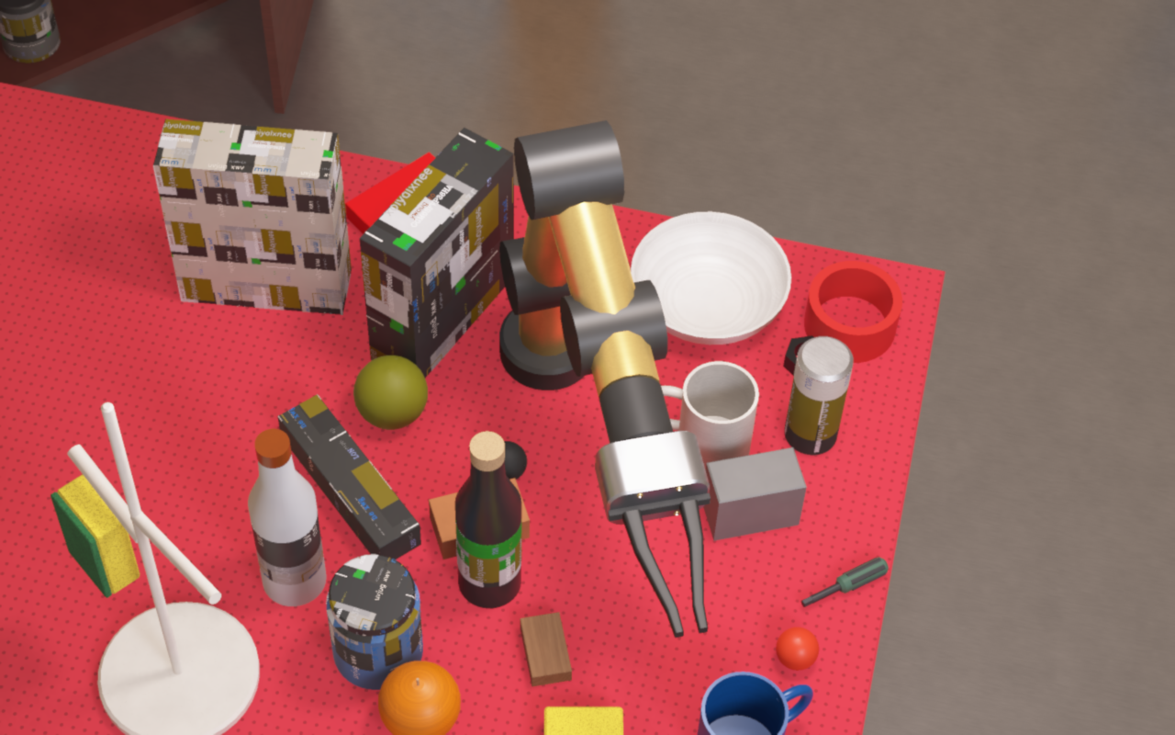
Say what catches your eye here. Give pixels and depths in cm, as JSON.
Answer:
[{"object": "block", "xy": [755, 493], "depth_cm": 203.4}, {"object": "ball", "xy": [390, 392], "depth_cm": 209.5}]

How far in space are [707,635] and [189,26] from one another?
1.66 metres

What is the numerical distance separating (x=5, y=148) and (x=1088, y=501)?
1443 mm

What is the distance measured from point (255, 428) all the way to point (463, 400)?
0.680 feet

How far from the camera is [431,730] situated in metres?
1.91

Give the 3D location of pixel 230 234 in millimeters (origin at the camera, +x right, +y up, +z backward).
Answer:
(-351, 131, -2137)

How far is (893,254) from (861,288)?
856 mm

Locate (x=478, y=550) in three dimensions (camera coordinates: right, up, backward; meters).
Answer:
(-0.098, -0.165, -1.952)

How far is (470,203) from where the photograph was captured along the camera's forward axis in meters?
2.07

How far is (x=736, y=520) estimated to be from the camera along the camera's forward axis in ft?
6.76

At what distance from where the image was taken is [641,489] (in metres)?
1.83

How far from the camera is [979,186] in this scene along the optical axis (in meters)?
3.16

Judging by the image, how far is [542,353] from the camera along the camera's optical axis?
7.089 ft

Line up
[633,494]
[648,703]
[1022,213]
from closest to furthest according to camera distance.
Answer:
[633,494] < [648,703] < [1022,213]

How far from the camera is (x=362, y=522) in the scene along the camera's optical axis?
2.04 metres

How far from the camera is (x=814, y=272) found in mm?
2280

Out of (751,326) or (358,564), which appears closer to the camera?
(358,564)

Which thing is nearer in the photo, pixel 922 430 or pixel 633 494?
pixel 633 494
